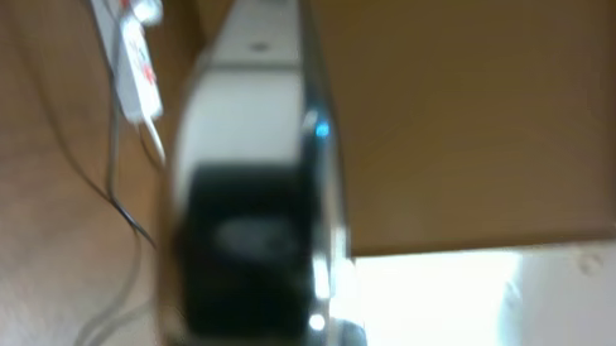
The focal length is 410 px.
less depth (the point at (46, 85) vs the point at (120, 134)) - the point at (46, 85)
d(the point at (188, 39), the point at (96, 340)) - 532 millimeters
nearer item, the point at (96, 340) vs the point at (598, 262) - the point at (96, 340)
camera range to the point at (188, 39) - 714 millimeters
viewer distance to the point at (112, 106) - 431 millimeters
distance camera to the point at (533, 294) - 2613 millimeters
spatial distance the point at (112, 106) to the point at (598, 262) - 2915 millimeters
